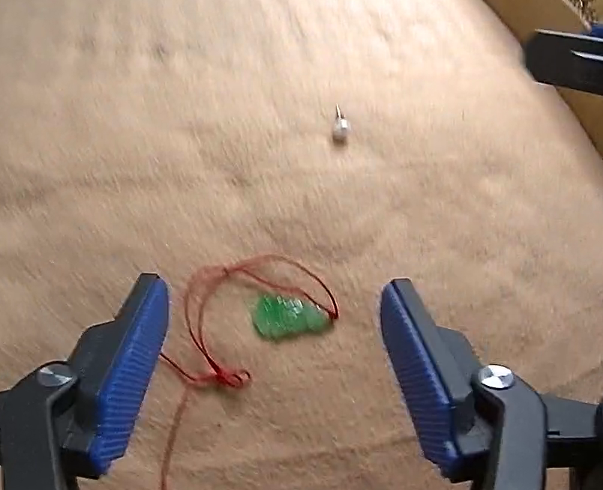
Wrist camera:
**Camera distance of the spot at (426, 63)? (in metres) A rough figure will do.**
0.28 m or so.

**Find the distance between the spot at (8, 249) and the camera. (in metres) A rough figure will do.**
Its depth is about 0.17 m.

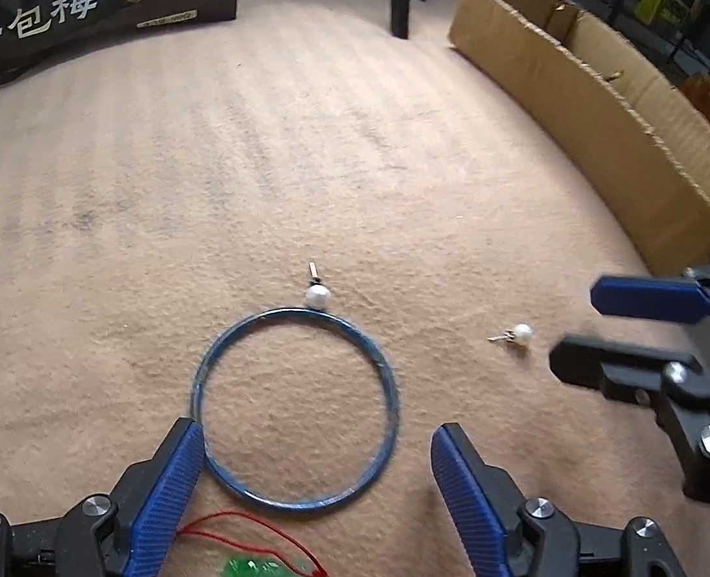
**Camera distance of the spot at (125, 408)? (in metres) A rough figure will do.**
0.12 m or so.

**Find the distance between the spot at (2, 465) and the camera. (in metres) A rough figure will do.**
Its depth is about 0.09 m.

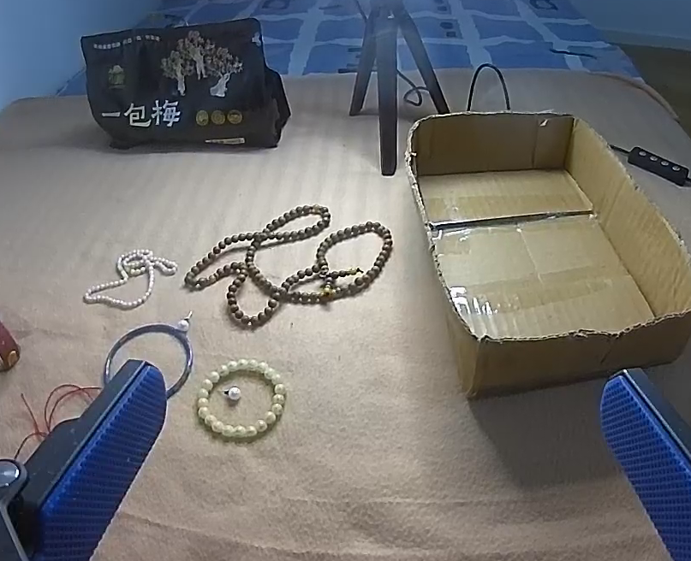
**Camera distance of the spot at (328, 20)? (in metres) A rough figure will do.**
0.91 m or so.

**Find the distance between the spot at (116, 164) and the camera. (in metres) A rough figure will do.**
Its depth is about 0.57 m.

